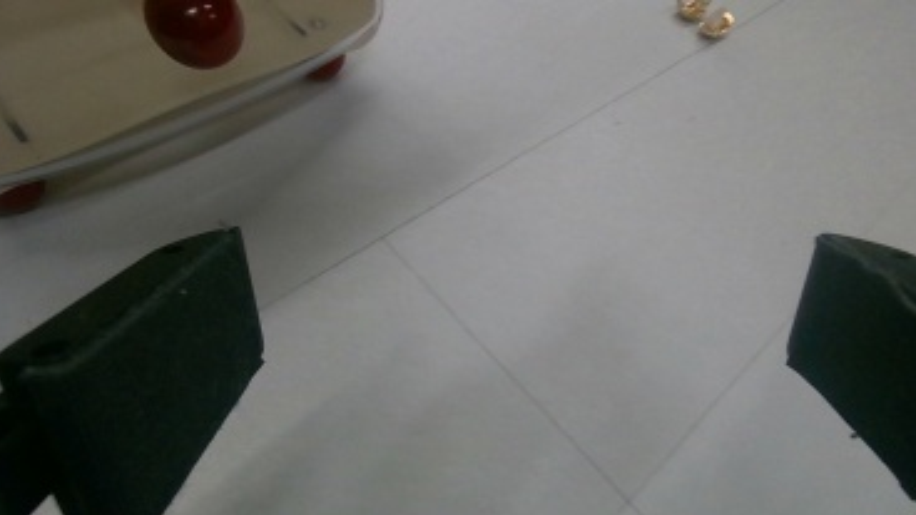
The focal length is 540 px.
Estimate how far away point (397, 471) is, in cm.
12.1
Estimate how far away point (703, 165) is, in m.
0.184
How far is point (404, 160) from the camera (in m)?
0.168
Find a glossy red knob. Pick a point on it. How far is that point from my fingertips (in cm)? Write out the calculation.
Where the fingertips would meet: pixel (511, 275), depth ≈ 10.8 cm
Glossy red knob: pixel (192, 26), depth ≈ 10.3 cm
Ahead = object depth - fingertip depth = 10.3 - 10.8 = -0.5 cm
Right of the fingertips ≈ -6.1 cm
Down from the fingertips ≈ -4.8 cm
Straight-line distance = sqrt(ahead^2 + right^2 + down^2) = sqrt((-0.5)^2 + (-6.1)^2 + (-4.8)^2) = 7.8 cm
